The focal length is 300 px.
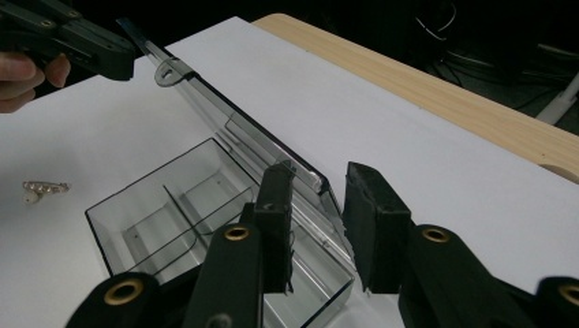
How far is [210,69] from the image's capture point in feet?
1.49

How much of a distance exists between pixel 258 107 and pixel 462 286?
349 millimetres

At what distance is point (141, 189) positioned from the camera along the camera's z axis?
0.26m

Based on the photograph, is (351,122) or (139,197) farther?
(351,122)

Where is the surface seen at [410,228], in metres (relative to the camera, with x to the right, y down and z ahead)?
(0.029, 0.016, 0.071)

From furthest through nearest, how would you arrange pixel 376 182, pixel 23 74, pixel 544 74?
pixel 544 74 → pixel 23 74 → pixel 376 182

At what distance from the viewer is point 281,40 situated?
1.622 feet

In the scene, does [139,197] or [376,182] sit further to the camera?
[139,197]

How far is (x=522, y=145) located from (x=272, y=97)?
29.8 centimetres

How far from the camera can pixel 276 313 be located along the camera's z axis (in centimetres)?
21.9

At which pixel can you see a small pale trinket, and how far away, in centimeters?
[43,189], 31.8 centimeters

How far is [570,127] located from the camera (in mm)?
1242

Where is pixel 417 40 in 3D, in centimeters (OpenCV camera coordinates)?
(61.8, -59.6, 142.4)

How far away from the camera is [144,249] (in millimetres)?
264

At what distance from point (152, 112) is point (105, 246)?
21.8 centimetres

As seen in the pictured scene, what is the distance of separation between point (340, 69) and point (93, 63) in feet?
1.03

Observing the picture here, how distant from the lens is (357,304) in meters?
0.22

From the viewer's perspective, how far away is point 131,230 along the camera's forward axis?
27.8 cm
